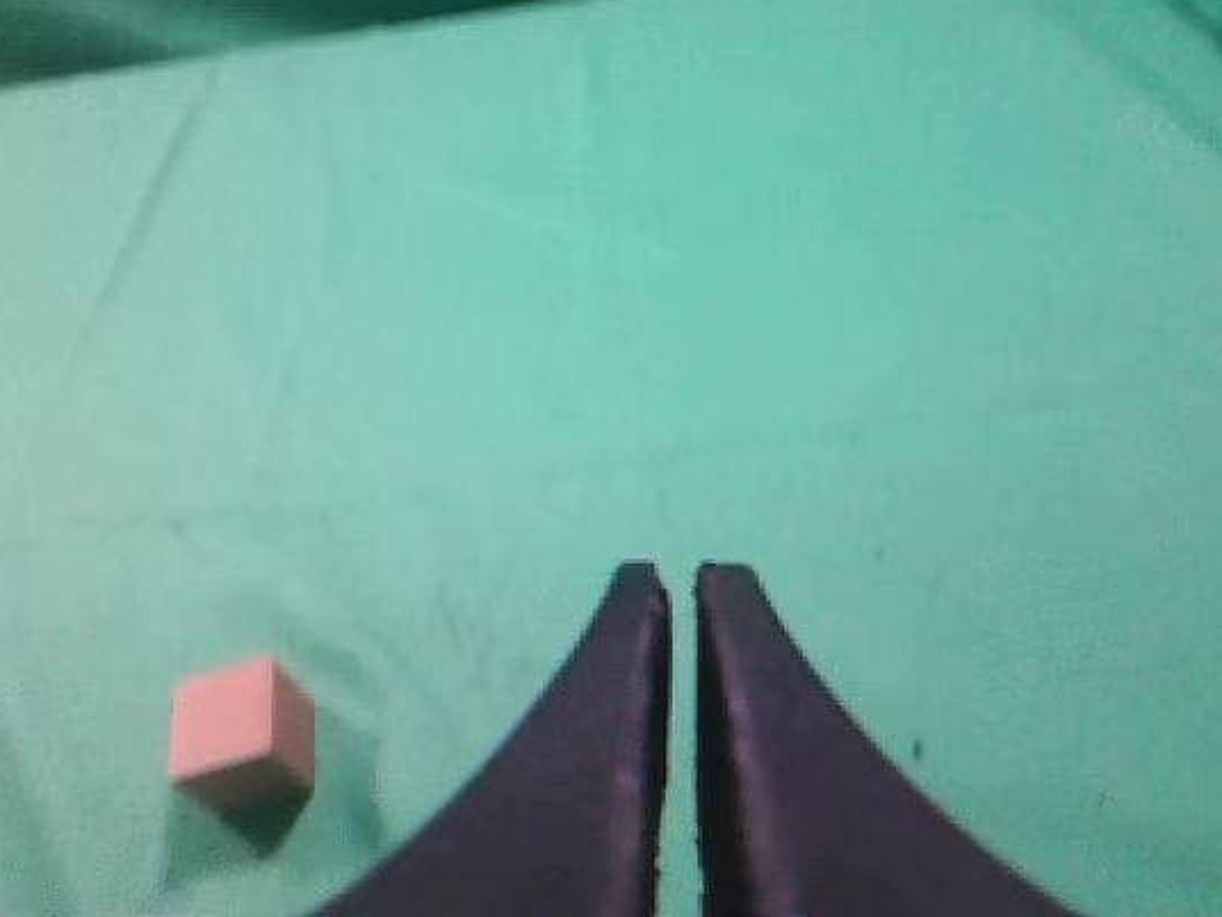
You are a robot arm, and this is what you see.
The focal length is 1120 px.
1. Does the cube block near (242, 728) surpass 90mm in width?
no
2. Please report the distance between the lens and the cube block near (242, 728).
318mm
